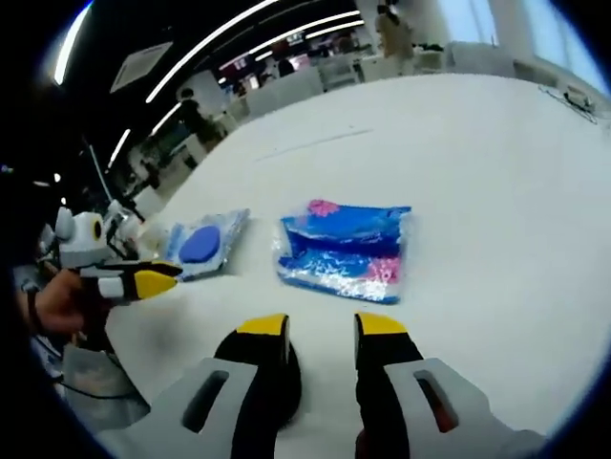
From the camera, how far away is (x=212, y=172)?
596 mm

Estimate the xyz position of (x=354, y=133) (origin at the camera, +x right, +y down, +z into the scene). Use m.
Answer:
(0.083, -0.188, 0.384)

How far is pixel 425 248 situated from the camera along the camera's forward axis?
0.169 meters

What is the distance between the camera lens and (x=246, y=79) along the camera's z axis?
267.5cm

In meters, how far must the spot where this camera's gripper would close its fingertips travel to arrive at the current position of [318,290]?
0.057

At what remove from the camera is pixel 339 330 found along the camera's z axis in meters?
0.151

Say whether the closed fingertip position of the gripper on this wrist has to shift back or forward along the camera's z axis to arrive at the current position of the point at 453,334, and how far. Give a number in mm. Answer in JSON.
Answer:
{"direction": "back", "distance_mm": 19}

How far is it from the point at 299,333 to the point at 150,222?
1.244 feet

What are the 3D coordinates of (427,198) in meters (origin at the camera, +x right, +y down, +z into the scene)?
(0.129, -0.030, 0.206)

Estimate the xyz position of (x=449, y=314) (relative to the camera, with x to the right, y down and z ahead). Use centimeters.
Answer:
(10.5, 7.0, 12.1)

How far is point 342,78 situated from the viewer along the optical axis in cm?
241.6

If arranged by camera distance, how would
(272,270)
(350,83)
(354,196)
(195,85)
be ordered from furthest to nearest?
(195,85) > (350,83) > (354,196) > (272,270)

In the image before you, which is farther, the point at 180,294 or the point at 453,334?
the point at 180,294

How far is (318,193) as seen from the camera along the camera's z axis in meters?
0.287

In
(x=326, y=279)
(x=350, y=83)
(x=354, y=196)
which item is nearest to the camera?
(x=326, y=279)

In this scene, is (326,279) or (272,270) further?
(272,270)

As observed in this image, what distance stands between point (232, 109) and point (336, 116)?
2605 millimetres

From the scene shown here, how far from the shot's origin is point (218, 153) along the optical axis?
0.781 m

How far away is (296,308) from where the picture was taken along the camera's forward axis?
179 mm

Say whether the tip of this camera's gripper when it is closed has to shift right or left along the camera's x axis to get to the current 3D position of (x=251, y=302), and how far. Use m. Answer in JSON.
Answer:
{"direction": "left", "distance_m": 0.080}

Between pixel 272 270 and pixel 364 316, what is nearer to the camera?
pixel 364 316

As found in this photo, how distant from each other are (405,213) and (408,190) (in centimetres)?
5.0

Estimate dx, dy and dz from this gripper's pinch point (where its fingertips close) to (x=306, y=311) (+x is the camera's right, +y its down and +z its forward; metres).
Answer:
(-0.018, 0.024, 0.046)

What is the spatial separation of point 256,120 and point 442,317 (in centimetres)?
111.1

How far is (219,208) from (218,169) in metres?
0.282

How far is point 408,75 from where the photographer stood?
203.2 cm

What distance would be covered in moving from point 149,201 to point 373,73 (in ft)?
10.304
